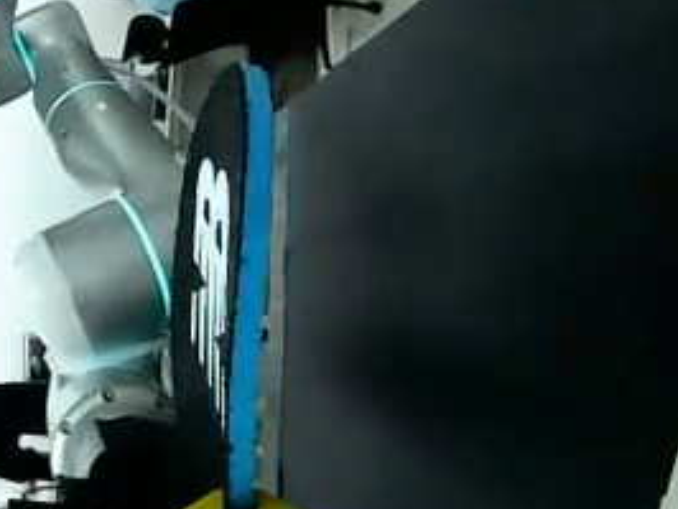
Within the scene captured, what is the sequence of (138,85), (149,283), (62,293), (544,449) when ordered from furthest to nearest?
(138,85) > (544,449) > (149,283) > (62,293)

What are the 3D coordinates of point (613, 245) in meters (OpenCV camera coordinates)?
(0.201, -0.009, 0.358)

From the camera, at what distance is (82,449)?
261 millimetres

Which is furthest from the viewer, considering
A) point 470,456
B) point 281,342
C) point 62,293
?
point 281,342

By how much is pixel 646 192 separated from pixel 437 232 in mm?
250

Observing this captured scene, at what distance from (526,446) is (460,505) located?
10.9 cm

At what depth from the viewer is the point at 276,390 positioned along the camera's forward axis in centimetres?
92.8

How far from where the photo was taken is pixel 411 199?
597 millimetres

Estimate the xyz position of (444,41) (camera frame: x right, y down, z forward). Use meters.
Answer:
(0.121, -0.229, 0.546)

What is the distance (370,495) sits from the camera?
619 millimetres

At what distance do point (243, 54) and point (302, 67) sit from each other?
73.4 cm

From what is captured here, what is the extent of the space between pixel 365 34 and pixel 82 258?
7.134ft

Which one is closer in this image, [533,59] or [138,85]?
[533,59]

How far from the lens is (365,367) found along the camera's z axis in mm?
663

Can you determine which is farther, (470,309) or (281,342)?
(281,342)

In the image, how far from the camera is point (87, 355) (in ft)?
1.084

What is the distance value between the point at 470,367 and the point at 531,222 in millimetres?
147

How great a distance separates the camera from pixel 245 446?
0.103m

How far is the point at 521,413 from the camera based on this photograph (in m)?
0.423

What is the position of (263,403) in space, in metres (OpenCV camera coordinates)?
(-0.137, 0.279, 0.974)

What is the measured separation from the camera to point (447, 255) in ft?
1.756

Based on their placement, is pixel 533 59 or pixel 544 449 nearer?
pixel 544 449

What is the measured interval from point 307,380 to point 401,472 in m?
0.275
